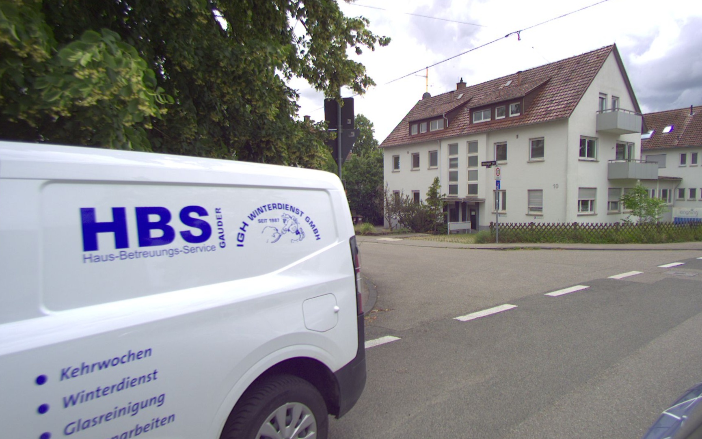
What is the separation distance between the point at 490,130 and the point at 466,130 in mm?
1818

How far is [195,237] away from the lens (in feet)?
6.29

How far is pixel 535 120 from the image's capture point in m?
23.3

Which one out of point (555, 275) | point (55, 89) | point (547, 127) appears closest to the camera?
point (55, 89)

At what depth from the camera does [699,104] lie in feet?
129

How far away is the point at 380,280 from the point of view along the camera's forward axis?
9.88 meters

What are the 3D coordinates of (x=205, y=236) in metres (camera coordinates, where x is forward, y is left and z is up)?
(1.95, 0.70, -0.08)

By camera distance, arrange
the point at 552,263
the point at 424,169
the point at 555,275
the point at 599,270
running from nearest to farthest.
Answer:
1. the point at 555,275
2. the point at 599,270
3. the point at 552,263
4. the point at 424,169

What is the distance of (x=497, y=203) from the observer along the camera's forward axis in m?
26.7

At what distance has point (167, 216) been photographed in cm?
182

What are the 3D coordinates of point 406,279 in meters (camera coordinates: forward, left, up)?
(9.77, -1.34, -1.40)

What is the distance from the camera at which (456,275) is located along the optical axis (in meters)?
10.1

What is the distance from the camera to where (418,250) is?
53.2 feet

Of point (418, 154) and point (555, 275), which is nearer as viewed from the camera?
point (555, 275)

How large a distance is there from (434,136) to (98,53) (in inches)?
1176

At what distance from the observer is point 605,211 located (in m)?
24.7

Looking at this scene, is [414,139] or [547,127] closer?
[547,127]

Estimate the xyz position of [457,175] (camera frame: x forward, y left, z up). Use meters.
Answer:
(29.01, -7.72, 3.08)

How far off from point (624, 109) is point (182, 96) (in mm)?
28996

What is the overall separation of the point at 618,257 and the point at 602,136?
47.7ft

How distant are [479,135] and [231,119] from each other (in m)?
24.7

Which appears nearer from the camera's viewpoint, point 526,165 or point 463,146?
point 526,165

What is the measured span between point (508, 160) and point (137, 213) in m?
26.5
